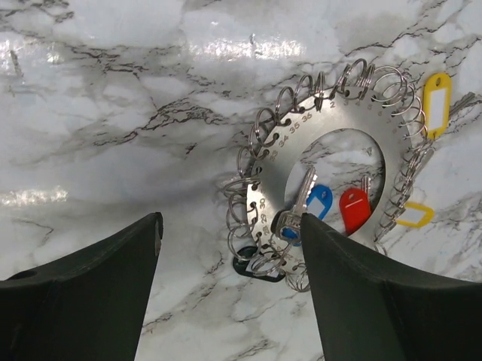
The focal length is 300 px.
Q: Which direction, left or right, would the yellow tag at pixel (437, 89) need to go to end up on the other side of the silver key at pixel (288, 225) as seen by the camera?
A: left
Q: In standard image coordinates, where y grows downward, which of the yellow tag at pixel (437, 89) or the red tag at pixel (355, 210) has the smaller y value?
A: the yellow tag
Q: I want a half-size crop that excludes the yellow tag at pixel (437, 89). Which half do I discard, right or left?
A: right
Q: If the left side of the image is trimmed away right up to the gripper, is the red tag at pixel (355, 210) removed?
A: no
